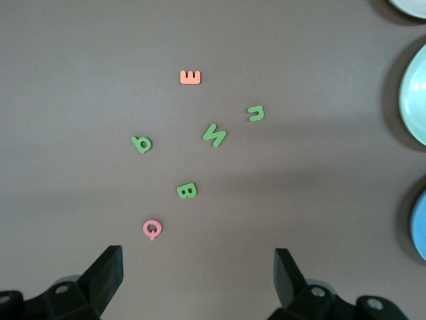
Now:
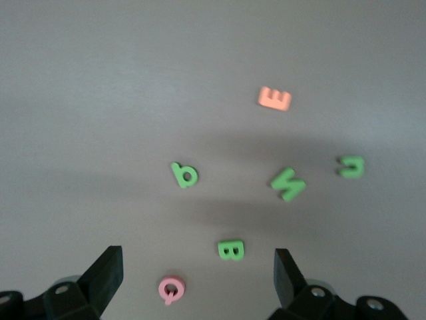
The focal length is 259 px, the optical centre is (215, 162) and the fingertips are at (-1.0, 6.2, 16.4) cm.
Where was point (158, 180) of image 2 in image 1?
[124, 151]
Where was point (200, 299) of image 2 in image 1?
[174, 231]
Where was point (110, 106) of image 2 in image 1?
[80, 106]
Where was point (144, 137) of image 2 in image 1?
[108, 123]
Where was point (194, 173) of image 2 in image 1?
[147, 140]
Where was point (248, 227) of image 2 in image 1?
[195, 172]
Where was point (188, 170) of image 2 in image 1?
[143, 140]
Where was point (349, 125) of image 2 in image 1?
[247, 84]
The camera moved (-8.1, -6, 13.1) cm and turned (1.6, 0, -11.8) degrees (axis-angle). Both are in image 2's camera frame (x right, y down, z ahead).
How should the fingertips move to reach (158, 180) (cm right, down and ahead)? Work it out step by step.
In image 1: (124, 151)
Lens distortion: small
With the camera's turn undone = (124, 151) rotated by (-1.6, 0, 11.8) degrees = (128, 140)
Shift in y = 140 − 180 = -40 px
Pixels from centre = 140 − 162 = -22 px
Depth = (focal length × move down − pixels from centre × move ahead) ÷ shift = (259 × (-6) − (-22) × 13.1) ÷ (-40) = (-1554 − (-288.2)) ÷ (-40) = -1265.8 ÷ (-40) = 31.6 cm
Right of the camera = (x − centre x) × depth ÷ focal length = (158 − 215) × 31.6 ÷ 259 = -7.0 cm
Down from the camera = (y − centre y) × depth ÷ focal length = (180 − 162) × 31.6 ÷ 259 = 2.2 cm
From the fingertips = (right, down, depth) − fingertips = (-7.0, 2.2, 31.6) − (-1.0, 6.2, 16.4) = (-6.0, -4.0, 15.2) cm
Would the fingertips close on that exact spot? no
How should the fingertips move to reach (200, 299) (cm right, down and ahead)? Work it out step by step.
In image 1: (174, 231)
Lens distortion: small
With the camera's turn undone = (174, 231) rotated by (-1.6, 0, 11.8) degrees = (160, 229)
Shift in y = 229 − 299 = -70 px
Pixels from centre = 229 − 162 = 67 px
Depth = (focal length × move down − pixels from centre × move ahead) ÷ shift = (259 × (-6) − 67 × 13.1) ÷ (-70) = (-1554 − 877.7) ÷ (-70) = -2431.7 ÷ (-70) = 34.7 cm
Right of the camera = (x − centre x) × depth ÷ focal length = (200 − 215) × 34.7 ÷ 259 = -2.0 cm
Down from the camera = (y − centre y) × depth ÷ focal length = (299 − 162) × 34.7 ÷ 259 = 18.4 cm
From the fingertips = (right, down, depth) − fingertips = (-2.0, 18.4, 34.7) − (-1.0, 6.2, 16.4) = (-1.0, 12.2, 18.3) cm
Would the fingertips close on that exact spot? no
